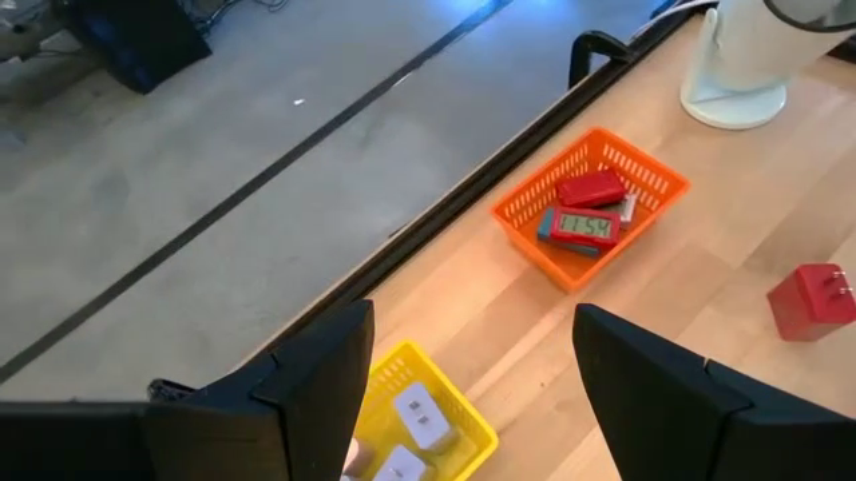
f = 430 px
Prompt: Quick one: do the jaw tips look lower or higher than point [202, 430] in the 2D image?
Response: Higher

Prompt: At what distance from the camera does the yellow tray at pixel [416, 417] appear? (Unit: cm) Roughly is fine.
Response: 33 centimeters

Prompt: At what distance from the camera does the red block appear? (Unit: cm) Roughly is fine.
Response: 32 centimeters

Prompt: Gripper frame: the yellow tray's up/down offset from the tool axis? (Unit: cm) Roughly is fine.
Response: 18 centimeters down

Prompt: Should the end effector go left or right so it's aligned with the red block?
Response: Right

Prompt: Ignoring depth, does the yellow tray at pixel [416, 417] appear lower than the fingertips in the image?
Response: Yes

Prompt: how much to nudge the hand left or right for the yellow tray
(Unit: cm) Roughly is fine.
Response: 2 centimeters to the left

